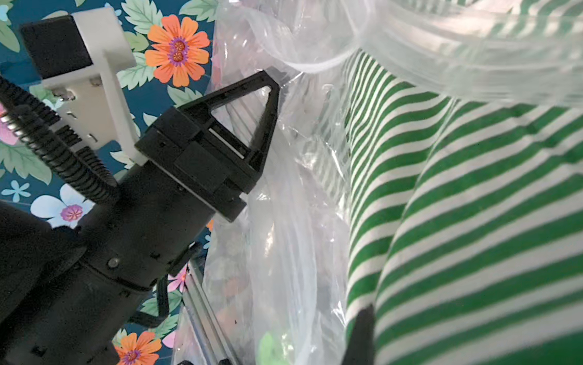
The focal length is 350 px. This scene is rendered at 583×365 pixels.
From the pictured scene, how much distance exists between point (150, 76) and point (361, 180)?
1.844 feet

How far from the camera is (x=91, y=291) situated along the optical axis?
0.217 metres

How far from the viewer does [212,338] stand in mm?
586

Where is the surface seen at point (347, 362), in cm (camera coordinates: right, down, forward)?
(1.2, 3.4, 7.6)

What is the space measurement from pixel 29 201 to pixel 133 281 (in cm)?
47.4

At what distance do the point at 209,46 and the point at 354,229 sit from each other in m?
0.582

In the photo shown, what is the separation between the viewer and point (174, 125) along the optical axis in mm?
210

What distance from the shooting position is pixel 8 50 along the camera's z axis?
53.0 centimetres

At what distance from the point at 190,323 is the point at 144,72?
15.64 inches

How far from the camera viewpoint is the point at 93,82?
0.223 metres

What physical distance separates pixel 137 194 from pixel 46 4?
17.93 inches

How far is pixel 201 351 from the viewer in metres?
0.626

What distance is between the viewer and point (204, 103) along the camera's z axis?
0.231m

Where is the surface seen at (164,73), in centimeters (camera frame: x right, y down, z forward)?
(-20.1, -16.9, 61.0)

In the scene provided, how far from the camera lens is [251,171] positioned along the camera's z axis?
228 millimetres

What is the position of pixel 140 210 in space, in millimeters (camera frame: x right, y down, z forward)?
(-79, 12, 217)

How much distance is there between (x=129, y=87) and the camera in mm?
600
